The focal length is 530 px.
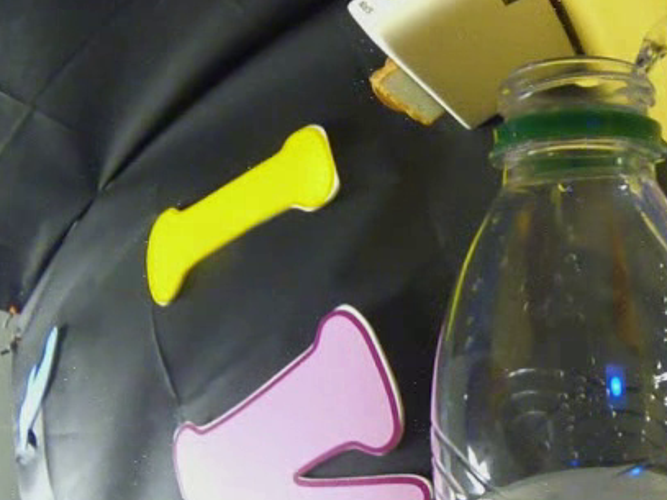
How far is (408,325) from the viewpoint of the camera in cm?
46.0

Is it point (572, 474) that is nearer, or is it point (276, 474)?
point (572, 474)

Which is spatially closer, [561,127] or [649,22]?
[561,127]

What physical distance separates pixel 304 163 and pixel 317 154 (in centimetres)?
2.0

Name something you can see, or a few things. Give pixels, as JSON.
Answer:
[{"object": "water bottle", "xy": [587, 420]}]

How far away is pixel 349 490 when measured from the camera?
40.6cm

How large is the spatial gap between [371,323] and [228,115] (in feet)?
1.909

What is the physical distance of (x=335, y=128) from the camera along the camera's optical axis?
68.6cm

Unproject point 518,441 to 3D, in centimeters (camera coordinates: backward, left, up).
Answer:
(-7.6, -2.8, -3.5)

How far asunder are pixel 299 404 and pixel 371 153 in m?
0.322

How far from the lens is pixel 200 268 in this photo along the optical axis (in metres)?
0.693

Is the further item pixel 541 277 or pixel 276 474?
pixel 276 474

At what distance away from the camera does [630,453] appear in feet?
0.219

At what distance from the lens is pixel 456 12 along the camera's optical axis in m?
0.443

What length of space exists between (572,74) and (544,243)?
0.129 ft

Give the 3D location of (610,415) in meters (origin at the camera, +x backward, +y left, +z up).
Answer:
(-0.069, -0.041, -0.029)

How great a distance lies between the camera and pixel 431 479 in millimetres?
369

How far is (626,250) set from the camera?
7.6 centimetres
